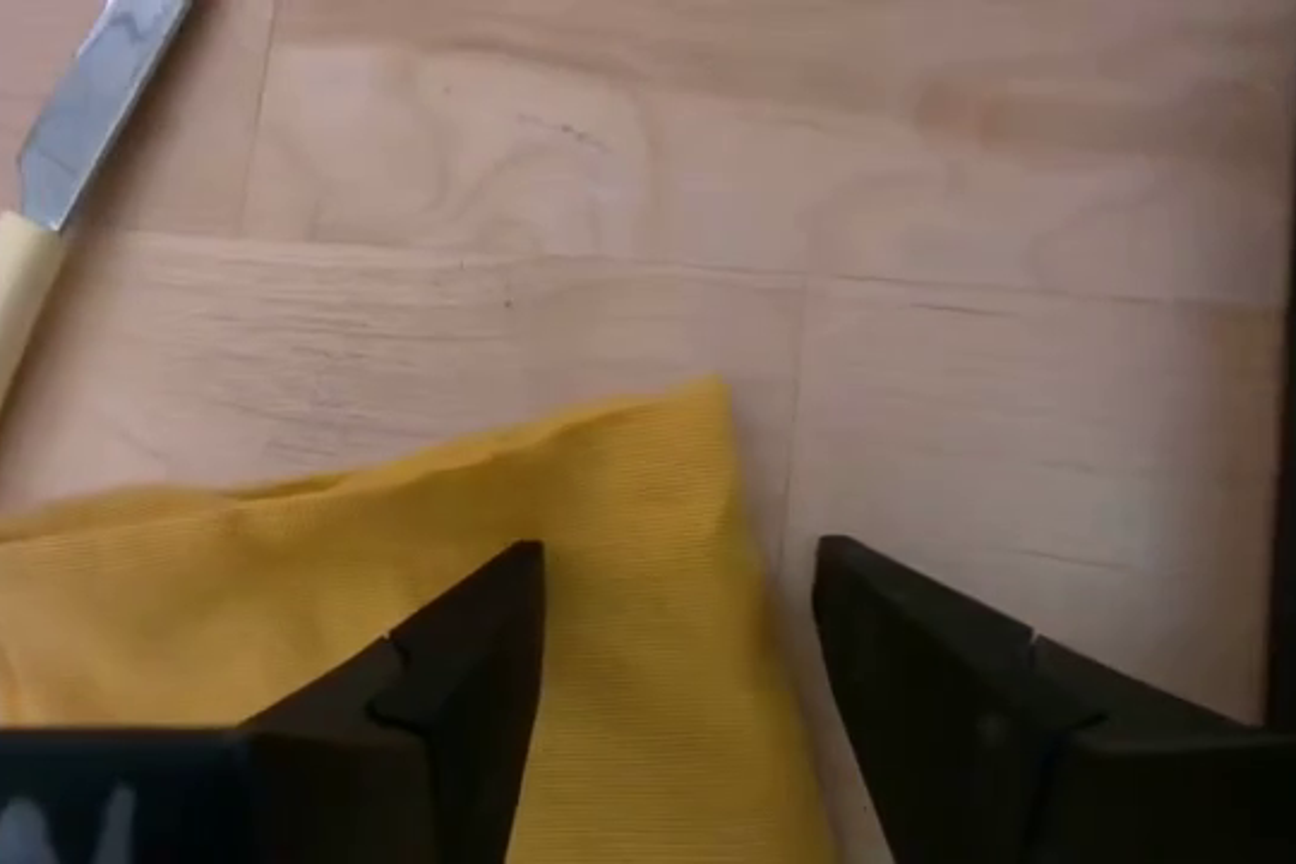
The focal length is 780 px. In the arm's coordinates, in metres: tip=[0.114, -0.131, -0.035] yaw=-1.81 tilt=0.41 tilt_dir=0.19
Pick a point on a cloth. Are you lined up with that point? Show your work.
Cloth: pixel (157, 603)
Where the gripper would land: (676, 567)
Offset right in the image ≈ -0.071 m
Offset up in the image ≈ -0.006 m
Image right, in the arm's axes = (cos(yaw), sin(yaw)) = (cos(-1.81), sin(-1.81)) = (-0.237, -0.972)
Image up, in the arm's axes = (-sin(yaw), cos(yaw)) = (0.972, -0.237)
Move = offset right × image right + offset up × image up = -0.071 × (-0.237, -0.972) + (-0.006) × (0.972, -0.237) = (0.011, 0.070) m
Target = tip + move = (0.114, -0.131) + (0.011, 0.070) = (0.125, -0.061) m
Distance to move = √(0.011² + 0.070²) = 0.071 m
Lined up (within 0.02 m)? 0.071 ≥ 0.02, so no
